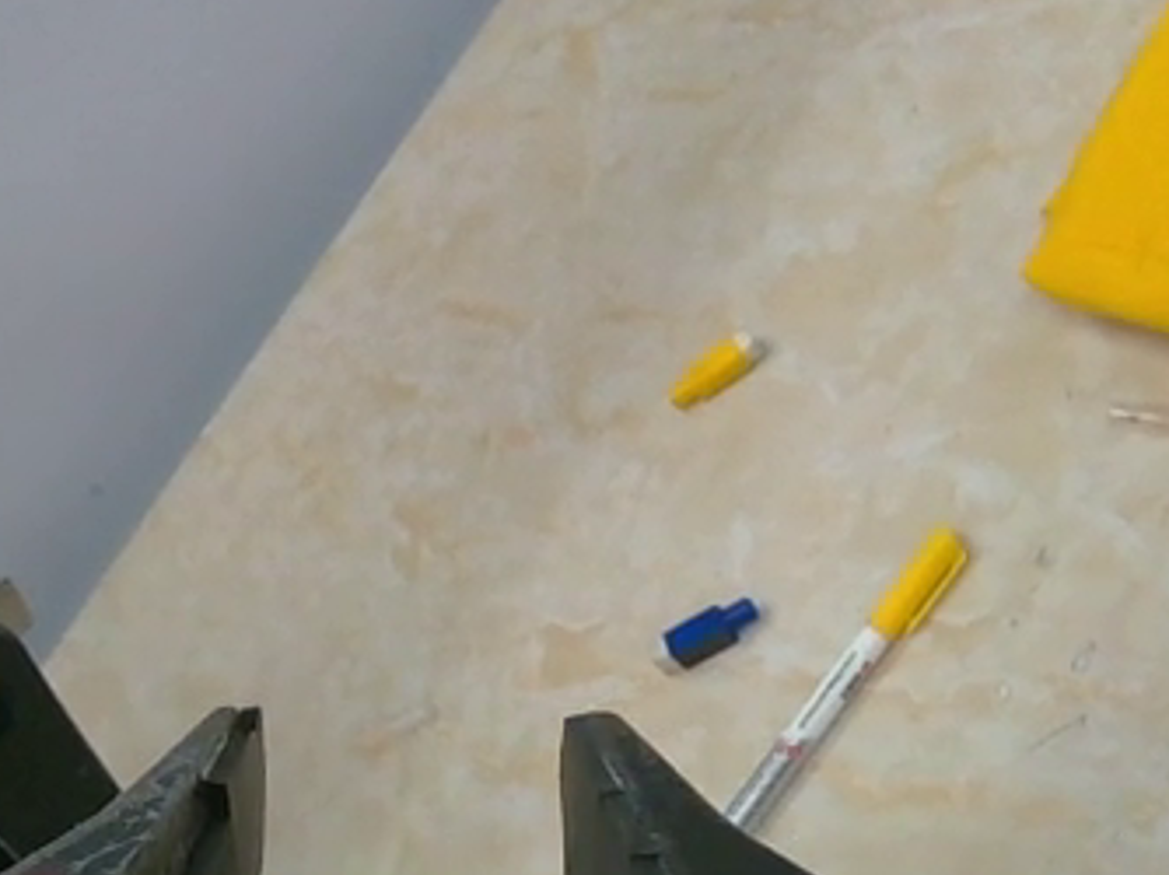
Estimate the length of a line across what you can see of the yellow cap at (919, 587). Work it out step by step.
Physical size ~ 3.9 cm
Edges: (884, 633), (957, 539)
Size in pixels = sqrt((957 - 884)**2 + (633 - 539)**2) = 119 px
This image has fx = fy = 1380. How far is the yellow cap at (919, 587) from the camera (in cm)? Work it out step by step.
Distance = focal length * physical size / size in pixels = 1380 * 3.9 / 119 = 45.2 cm
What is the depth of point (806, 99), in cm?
61.0
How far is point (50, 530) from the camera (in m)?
0.80
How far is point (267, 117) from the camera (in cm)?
81.4
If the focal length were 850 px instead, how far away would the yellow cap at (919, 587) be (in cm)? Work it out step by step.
Distance = focal length * physical size / size in pixels = 850 * 3.9 / 119 = 27.9 cm
